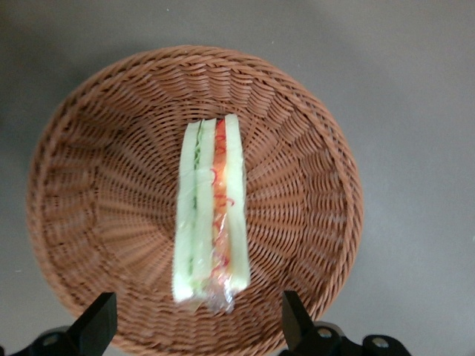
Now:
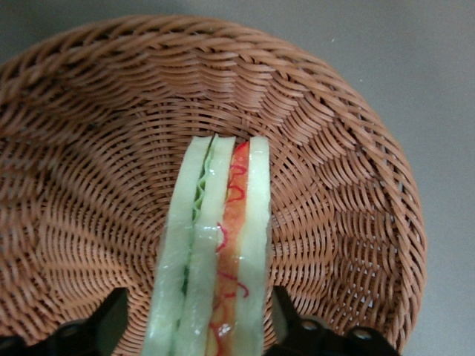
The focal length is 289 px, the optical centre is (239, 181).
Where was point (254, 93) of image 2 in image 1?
[223, 86]
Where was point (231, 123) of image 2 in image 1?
[213, 111]
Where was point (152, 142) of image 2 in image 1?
[162, 133]
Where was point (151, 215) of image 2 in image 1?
[169, 184]
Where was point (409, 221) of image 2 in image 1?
[342, 152]
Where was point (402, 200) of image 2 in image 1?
[333, 138]
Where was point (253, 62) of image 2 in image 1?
[216, 66]
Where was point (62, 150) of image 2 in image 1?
[103, 151]
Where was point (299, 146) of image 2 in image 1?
[263, 118]
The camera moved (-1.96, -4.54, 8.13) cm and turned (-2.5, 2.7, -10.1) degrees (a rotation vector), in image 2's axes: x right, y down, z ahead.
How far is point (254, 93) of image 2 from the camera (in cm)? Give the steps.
Match in image 1: (223, 86)
Lens distortion: small
With the camera's turn undone = (223, 86) rotated by (2.5, -2.7, 10.1) degrees = (227, 69)
Parallax in x = 227 - 254 = -27 px
Pixels from centre = 227 - 239 = -12 px
Depth = (focal length * move right - pixels from centre * move ahead) / parallax = (289 * (-1.96) - (-12) * 8.13) / (-27) = (-566.44 - (-97.56)) / (-27) = -468.88 / (-27) = 17.4 cm
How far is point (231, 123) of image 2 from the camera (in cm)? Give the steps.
Match in image 1: (213, 111)
Lens distortion: small
With the camera's turn undone = (213, 111) rotated by (2.5, -2.7, 10.1) degrees = (213, 92)
Parallax in y = 92 - 123 = -31 px
Pixels from centre = 92 - 181 = -89 px
Depth = (focal length * move down - pixels from centre * move ahead) / parallax = (289 * (-4.54) - (-89) * 8.13) / (-31) = (-1312.06 - (-723.57)) / (-31) = -588.49 / (-31) = 19.0 cm
